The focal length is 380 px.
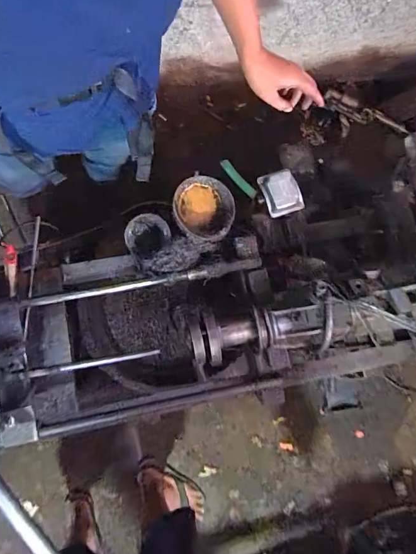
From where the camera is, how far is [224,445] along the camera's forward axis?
4.729 ft

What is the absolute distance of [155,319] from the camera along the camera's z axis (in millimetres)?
1218

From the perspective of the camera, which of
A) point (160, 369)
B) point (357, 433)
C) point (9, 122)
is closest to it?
point (9, 122)

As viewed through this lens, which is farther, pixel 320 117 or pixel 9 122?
pixel 320 117

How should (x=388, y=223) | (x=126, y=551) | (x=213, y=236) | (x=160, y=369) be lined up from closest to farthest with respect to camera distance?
(x=213, y=236) → (x=388, y=223) → (x=160, y=369) → (x=126, y=551)

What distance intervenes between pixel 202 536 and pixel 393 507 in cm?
63.6

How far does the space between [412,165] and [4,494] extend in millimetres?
905

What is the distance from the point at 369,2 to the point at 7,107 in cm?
102.8

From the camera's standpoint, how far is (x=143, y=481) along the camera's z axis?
1.34m

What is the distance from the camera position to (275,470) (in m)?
1.45

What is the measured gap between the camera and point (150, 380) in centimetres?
112.8

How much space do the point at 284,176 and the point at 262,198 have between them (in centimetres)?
6.4

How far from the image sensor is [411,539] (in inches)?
57.52

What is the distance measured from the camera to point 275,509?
143.1 cm

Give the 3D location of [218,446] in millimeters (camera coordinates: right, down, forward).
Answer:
(29, 551, 1445)

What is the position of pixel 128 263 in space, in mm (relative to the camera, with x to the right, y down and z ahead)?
(-153, -34, 731)

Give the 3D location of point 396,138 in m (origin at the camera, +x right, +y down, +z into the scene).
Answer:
(0.696, -0.523, 1.356)

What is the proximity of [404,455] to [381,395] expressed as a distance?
0.645ft

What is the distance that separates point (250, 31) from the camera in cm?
50.2

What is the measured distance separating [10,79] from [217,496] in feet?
4.62

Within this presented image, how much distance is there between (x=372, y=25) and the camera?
3.411 ft

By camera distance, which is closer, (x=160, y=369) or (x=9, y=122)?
(x=9, y=122)

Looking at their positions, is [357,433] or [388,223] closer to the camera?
[388,223]
